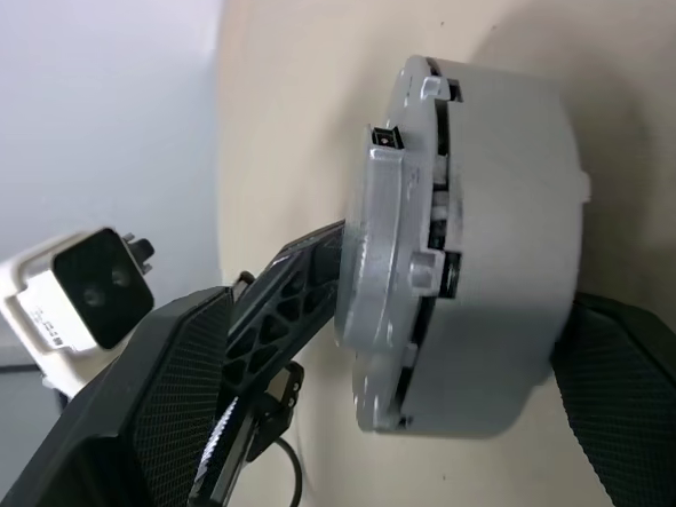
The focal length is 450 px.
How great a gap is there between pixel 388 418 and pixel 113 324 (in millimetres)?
118

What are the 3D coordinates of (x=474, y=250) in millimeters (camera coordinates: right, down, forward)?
(23, -1, 76)

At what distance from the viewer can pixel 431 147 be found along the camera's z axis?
8.1 cm

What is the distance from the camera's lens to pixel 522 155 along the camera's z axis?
0.082 meters

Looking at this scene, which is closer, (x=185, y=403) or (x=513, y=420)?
(x=185, y=403)

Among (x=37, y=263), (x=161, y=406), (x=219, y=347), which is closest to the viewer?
(x=161, y=406)

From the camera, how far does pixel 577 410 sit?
82 mm

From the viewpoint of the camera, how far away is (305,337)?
154 mm

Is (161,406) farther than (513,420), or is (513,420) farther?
(513,420)

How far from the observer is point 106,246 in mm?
172

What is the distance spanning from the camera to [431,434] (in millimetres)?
100

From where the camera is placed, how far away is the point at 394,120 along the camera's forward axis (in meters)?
0.102

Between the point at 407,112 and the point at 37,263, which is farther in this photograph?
the point at 37,263

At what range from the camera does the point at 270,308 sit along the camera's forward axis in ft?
0.482

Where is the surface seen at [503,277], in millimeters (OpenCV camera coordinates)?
(28, 4, 77)

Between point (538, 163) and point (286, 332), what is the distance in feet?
0.316

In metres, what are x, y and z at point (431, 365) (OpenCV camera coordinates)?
(0.018, 0.021, 0.085)

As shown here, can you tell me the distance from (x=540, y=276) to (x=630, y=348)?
17mm

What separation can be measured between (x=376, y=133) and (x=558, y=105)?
3.8cm

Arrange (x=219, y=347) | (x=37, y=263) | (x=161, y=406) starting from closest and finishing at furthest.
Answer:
(x=161, y=406), (x=219, y=347), (x=37, y=263)

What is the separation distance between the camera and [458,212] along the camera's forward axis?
0.253 ft

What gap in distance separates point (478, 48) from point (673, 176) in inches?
3.12

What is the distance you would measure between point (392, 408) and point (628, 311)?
0.046m
